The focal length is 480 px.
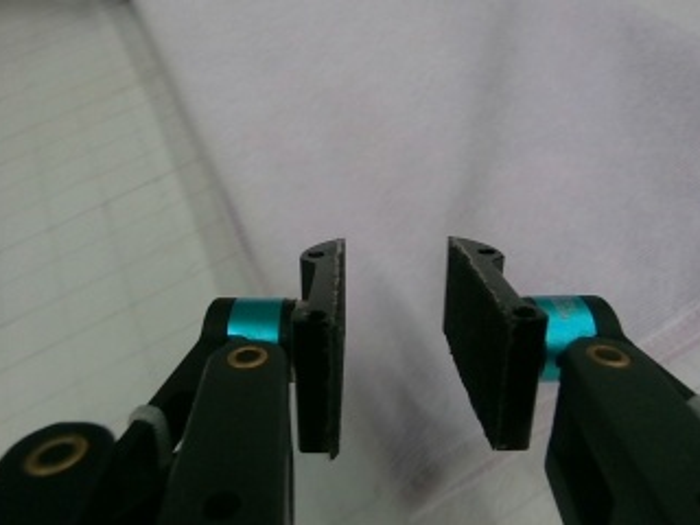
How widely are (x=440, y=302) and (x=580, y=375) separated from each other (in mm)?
88

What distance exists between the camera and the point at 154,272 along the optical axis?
0.176 meters

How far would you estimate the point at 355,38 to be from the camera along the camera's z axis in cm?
24.1

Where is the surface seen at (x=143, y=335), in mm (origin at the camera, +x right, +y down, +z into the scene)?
(-70, 25, 161)

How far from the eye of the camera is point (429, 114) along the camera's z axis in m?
0.202

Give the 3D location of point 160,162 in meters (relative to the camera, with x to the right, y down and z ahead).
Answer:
(-0.084, -0.044, 0.210)

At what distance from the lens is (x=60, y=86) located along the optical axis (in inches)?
10.17

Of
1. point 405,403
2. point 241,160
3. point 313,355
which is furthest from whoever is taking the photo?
point 241,160

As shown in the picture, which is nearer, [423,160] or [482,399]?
[482,399]

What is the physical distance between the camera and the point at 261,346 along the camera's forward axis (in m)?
0.072

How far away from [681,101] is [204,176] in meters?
0.196

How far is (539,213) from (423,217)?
1.59 inches

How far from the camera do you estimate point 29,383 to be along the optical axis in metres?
0.157

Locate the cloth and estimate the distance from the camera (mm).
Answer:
(497, 141), 189 mm

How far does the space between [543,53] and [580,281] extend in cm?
12.0

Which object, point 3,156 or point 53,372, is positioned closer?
point 53,372

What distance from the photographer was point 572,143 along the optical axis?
0.183 meters

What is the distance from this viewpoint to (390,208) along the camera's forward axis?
0.581ft
